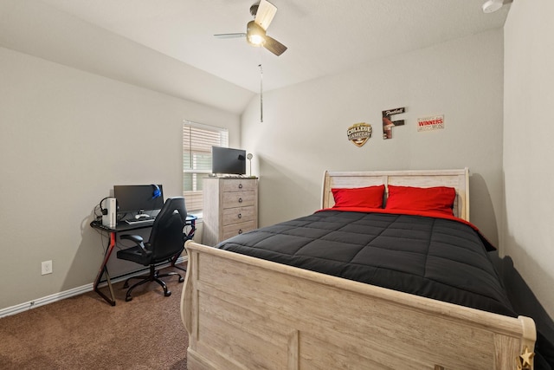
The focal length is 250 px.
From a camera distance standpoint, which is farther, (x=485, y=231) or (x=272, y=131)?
(x=272, y=131)

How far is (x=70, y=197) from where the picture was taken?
257cm

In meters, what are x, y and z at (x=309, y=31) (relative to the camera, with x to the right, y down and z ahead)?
(0.33, -1.54, 2.52)

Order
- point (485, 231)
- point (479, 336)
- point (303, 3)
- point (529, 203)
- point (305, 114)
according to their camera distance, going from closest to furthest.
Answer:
point (479, 336), point (529, 203), point (303, 3), point (485, 231), point (305, 114)

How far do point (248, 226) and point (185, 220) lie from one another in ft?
4.01

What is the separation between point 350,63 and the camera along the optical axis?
3.18 metres

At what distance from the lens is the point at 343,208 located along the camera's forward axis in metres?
2.76

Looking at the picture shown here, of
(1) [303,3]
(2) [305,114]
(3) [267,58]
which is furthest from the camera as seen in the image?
(2) [305,114]

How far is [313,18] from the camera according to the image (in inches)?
91.5

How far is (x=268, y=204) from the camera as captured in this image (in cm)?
409

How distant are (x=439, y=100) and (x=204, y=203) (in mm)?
3172

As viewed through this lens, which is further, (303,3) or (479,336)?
(303,3)

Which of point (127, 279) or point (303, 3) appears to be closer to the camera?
point (303, 3)

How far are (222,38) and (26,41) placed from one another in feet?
5.53

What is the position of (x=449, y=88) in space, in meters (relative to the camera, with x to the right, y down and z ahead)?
(1.85, -1.03, 2.70)

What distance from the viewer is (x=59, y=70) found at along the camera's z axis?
98.3 inches

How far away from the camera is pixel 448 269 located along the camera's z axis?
3.26ft

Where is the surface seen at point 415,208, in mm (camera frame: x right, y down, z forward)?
(1362, 229, 2469)

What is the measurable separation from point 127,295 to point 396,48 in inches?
151

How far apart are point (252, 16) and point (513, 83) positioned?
2265 millimetres

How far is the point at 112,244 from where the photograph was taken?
2.41 m

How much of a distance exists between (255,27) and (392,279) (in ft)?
6.71

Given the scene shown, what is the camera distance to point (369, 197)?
2.83 metres
